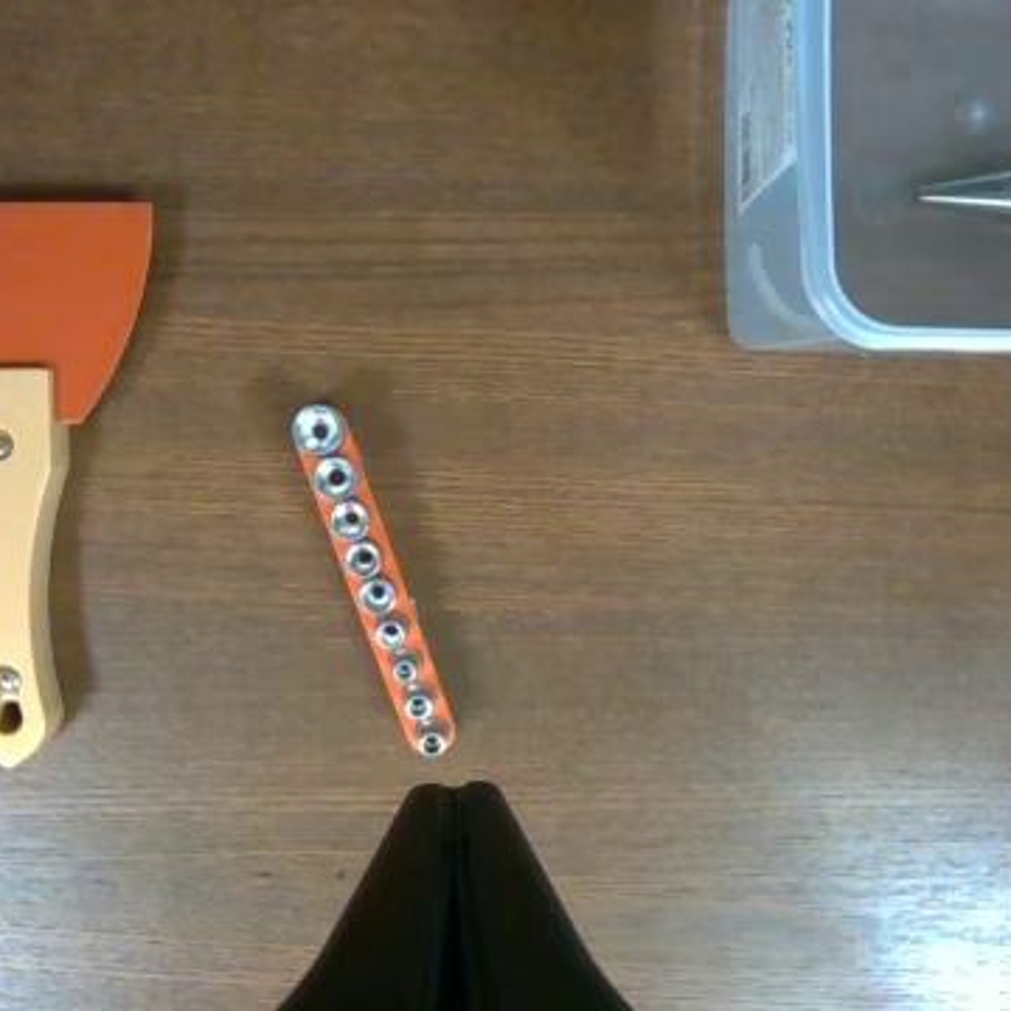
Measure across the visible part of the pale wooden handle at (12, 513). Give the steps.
Physical span ~ 12.4 cm
Edge pixels: (0, 367), (32, 751)
Span in pixels = sqrt((32 - 0)**2 + (751 - 367)**2) = 385 px
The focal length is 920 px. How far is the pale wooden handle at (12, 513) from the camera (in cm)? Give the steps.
Distance from the camera = focal length * physical span / span in pixels = 920 * 12.4 / 385 = 29.6 cm
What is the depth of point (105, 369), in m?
0.292
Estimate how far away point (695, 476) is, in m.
0.313
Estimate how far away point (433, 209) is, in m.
0.306
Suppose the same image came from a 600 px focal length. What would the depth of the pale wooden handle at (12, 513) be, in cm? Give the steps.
Distance from the camera = focal length * physical span / span in pixels = 600 * 12.4 / 385 = 19.3 cm
